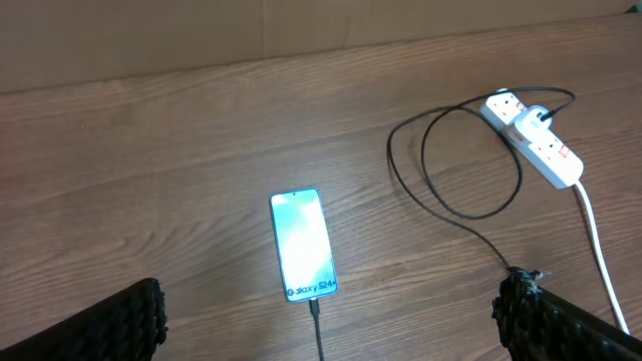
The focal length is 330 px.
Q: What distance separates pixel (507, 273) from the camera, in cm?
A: 52.4cm
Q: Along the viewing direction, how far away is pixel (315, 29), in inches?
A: 21.0in
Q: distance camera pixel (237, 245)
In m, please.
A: 0.474m
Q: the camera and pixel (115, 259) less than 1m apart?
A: yes
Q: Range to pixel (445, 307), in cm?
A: 49.4cm
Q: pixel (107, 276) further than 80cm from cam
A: no
